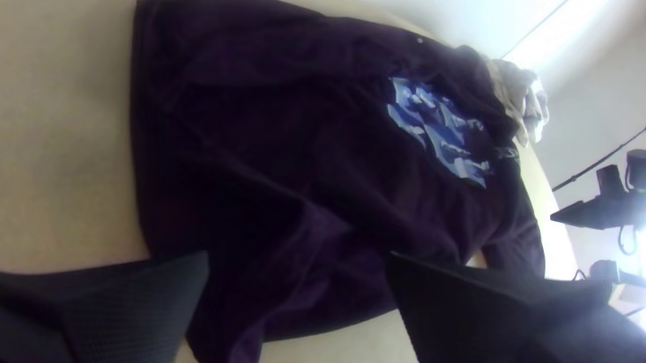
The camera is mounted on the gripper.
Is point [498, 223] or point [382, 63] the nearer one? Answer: I'd say point [498, 223].
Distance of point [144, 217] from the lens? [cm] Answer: 15 centimeters from the camera.
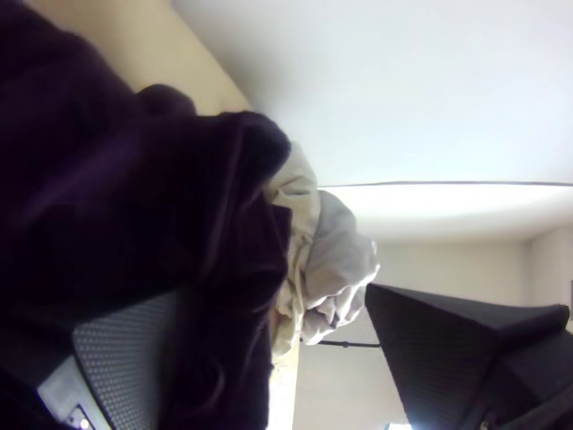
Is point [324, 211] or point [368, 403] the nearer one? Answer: I'd say point [324, 211].
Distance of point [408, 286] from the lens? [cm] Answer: 151 centimeters from the camera.
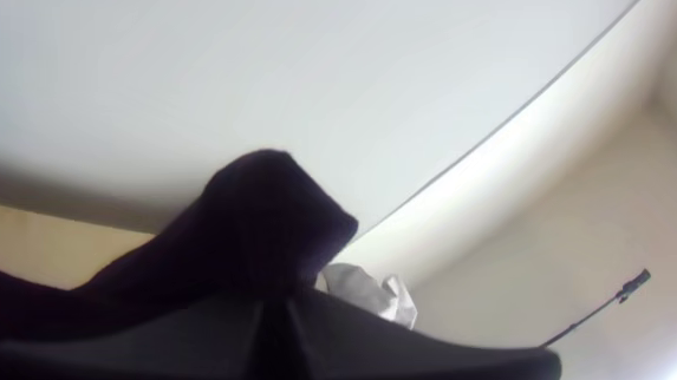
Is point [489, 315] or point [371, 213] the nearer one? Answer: I'd say point [371, 213].
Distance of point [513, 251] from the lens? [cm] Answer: 175 centimeters from the camera.
